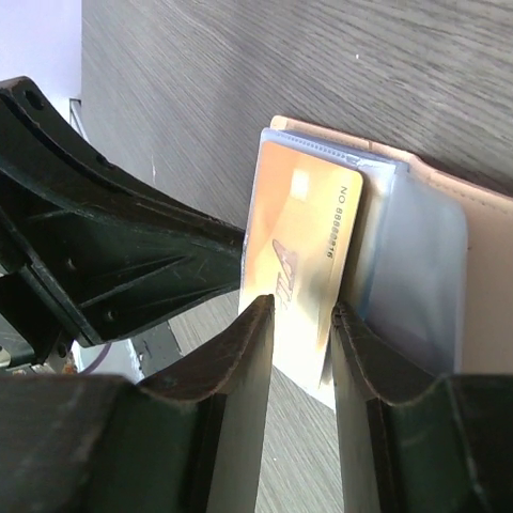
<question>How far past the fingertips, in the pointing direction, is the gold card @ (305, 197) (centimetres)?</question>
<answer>2.8 cm</answer>
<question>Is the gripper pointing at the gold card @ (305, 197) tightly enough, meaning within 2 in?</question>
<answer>yes</answer>
